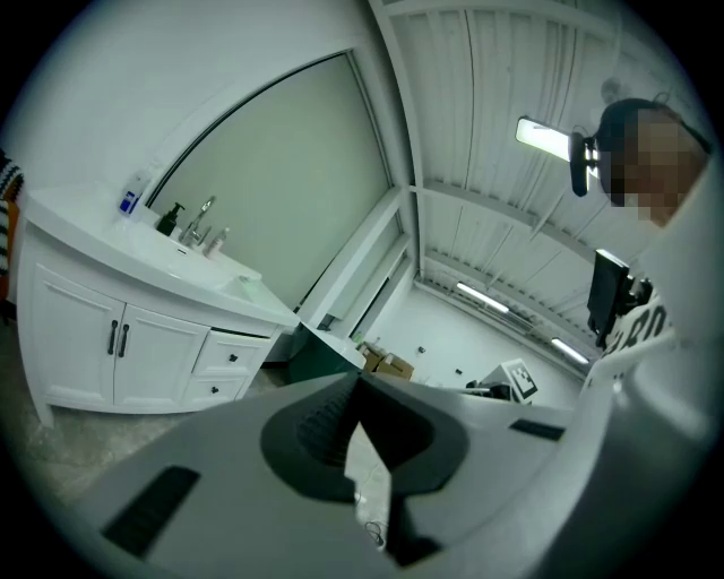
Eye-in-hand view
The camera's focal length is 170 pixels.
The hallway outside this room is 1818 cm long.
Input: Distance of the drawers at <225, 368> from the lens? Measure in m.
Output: 0.57 meters
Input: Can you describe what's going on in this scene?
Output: A fisheye view from a gripper shows a large indoor space with a ribbed white ceiling and strip lights. On the left is a white vanity with a sink, a faucet and some bottles beneath a big mirror, and cardboard boxes sit in the background. On the right is a person wearing a dark cap, their face blurred out.
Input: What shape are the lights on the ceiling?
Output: The ceiling lights are long, narrow rectangles.
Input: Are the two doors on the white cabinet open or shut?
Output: Both of the cabinet doors are shut.
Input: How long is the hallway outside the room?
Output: 1818 cm
